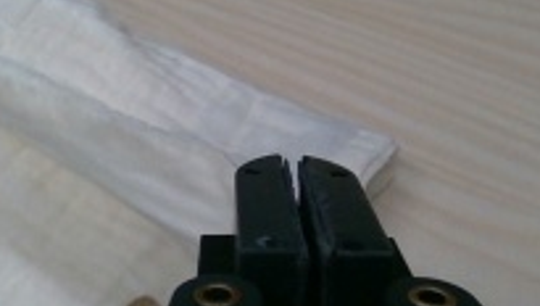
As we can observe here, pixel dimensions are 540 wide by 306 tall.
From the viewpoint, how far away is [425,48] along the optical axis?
0.228m

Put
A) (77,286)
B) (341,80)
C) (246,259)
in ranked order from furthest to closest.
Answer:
(341,80) > (77,286) > (246,259)

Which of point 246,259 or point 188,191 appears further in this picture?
point 188,191

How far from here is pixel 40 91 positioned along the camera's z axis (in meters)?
0.197

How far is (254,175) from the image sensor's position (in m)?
0.100

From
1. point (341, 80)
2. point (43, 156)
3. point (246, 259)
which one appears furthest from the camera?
point (341, 80)

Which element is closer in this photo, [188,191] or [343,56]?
[188,191]

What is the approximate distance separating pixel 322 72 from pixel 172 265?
0.095 m

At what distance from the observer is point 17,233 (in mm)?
179

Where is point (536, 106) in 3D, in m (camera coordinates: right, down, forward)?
(0.094, -0.016, 0.209)

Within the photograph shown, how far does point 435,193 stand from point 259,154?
5.9 centimetres

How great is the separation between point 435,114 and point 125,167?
11.0 centimetres

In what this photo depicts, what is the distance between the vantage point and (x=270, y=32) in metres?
0.235

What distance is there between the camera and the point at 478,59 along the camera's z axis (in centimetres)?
22.4

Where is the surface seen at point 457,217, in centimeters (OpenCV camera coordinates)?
(5.8, 2.0, 18.3)

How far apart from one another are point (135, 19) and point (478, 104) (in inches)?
5.54

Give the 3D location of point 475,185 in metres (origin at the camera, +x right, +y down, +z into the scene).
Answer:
(0.066, 0.011, 0.190)

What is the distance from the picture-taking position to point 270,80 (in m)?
0.218

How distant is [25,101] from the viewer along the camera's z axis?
7.75 inches

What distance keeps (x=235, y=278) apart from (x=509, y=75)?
17.8 centimetres

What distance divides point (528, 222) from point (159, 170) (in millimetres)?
116

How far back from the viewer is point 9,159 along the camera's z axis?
197mm

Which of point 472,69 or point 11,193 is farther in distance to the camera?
point 472,69
